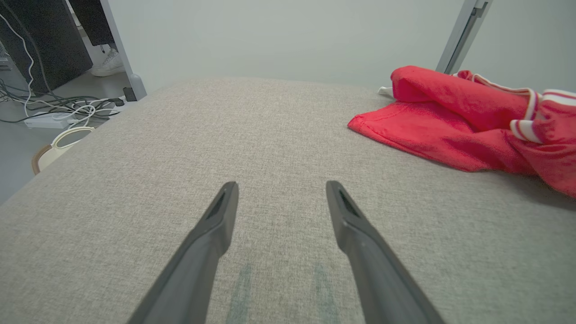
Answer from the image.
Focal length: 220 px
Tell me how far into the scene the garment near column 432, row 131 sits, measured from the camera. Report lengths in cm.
The depth is 21.9 cm.
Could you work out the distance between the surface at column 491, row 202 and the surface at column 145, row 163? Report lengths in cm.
Around 31.3 cm.
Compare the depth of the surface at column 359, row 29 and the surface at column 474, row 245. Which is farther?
It would be the surface at column 359, row 29.
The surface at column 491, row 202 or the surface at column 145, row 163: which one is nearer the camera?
The surface at column 491, row 202 is closest.
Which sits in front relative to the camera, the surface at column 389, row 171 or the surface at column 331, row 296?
the surface at column 331, row 296
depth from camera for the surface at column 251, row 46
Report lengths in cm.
Somewhere near 63.3 cm.
